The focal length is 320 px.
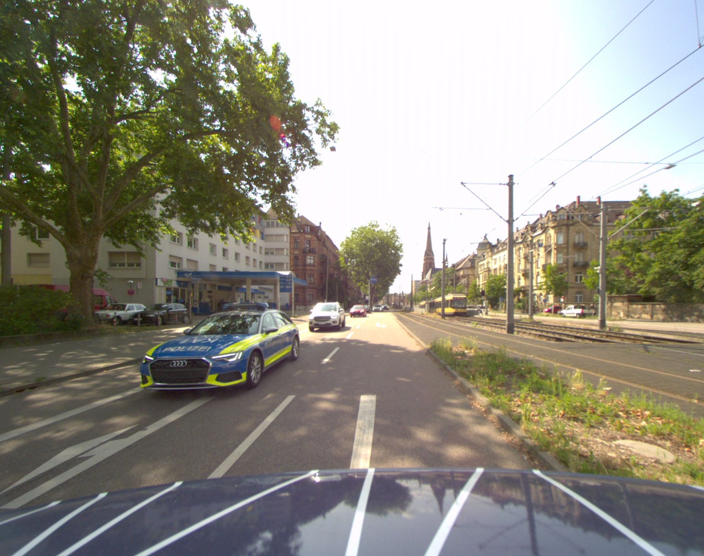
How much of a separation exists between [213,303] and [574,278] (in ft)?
198

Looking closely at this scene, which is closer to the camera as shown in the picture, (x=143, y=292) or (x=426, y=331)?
(x=426, y=331)

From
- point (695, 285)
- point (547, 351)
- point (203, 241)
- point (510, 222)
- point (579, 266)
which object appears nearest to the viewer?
point (547, 351)

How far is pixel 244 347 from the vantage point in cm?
603

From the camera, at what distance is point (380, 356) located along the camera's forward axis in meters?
9.84

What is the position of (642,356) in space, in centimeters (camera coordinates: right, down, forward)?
(842, 225, 862)

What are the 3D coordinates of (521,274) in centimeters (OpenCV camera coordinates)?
(3970, -76, 7295)

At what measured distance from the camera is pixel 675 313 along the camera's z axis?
89.3 ft

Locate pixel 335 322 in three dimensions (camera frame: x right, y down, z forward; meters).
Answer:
(-0.92, 2.56, 18.24)

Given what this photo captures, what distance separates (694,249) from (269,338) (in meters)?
36.4

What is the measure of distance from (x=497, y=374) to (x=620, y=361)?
4.29 metres

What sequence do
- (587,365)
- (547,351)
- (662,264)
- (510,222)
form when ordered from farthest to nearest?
(662,264) → (510,222) → (547,351) → (587,365)

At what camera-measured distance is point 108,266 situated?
34.2 meters

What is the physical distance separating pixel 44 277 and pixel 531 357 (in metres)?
46.1

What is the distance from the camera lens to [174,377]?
17.0ft

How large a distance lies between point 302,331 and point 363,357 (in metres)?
10.8

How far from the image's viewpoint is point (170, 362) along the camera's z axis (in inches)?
212

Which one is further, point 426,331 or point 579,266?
point 579,266

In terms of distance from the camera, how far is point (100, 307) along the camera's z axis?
22.6m

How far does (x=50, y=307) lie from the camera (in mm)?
12515

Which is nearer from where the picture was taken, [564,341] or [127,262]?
[564,341]

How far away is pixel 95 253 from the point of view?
16181 mm

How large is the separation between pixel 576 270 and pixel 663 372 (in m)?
60.2
